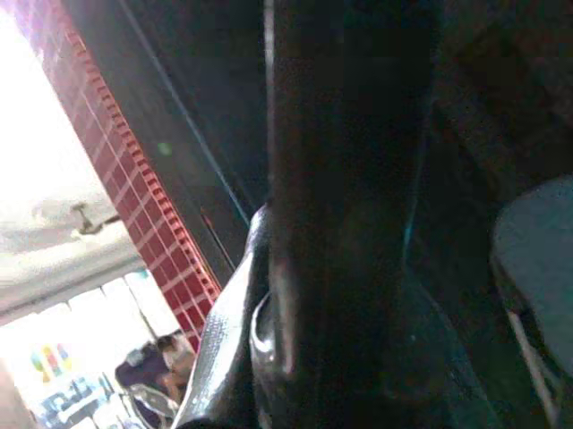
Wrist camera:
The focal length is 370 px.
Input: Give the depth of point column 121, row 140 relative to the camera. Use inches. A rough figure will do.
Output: 24
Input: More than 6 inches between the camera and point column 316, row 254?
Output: no
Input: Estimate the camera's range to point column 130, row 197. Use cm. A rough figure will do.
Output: 66
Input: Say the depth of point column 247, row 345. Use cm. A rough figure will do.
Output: 6
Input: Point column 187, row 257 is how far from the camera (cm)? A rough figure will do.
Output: 60
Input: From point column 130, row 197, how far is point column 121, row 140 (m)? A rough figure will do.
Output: 0.11
